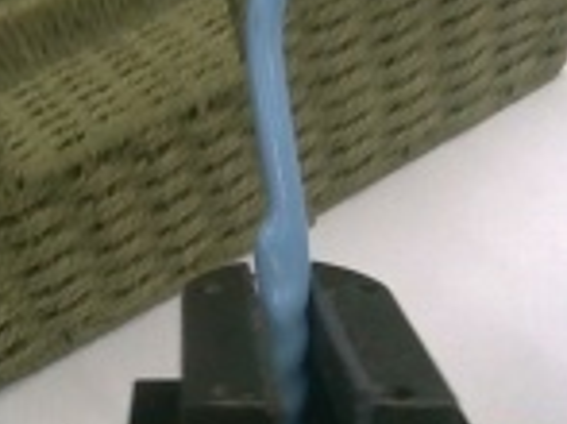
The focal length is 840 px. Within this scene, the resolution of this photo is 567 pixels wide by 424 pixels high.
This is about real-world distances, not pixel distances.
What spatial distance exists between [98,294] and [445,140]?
150 mm

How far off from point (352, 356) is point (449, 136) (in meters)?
0.267

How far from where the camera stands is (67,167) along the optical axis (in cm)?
25.4

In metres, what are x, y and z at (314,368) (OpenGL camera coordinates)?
(0.003, -0.017, -0.091)

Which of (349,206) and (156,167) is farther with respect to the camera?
(349,206)

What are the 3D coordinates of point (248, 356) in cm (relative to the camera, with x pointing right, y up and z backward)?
(-0.4, -1.5, -8.5)

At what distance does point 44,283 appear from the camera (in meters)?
0.264

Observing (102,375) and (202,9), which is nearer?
(102,375)

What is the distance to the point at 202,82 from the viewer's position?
268 millimetres

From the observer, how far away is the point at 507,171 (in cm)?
32.7

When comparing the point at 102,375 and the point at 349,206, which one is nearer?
the point at 102,375

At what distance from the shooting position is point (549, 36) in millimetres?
345

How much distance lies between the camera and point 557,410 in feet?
0.825

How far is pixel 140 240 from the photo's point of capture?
0.279m

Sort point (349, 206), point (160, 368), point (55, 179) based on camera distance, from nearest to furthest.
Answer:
point (55, 179) → point (160, 368) → point (349, 206)

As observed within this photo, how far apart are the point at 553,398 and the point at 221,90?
138 mm

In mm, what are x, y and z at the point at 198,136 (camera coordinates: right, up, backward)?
(-28, 24, -272)

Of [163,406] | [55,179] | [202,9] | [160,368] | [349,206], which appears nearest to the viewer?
[163,406]

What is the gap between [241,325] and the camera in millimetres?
92

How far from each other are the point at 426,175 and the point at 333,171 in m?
0.040

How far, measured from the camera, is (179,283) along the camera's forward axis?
0.973 feet

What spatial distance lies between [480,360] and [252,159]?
0.326 feet

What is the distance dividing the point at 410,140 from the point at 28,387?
168 mm
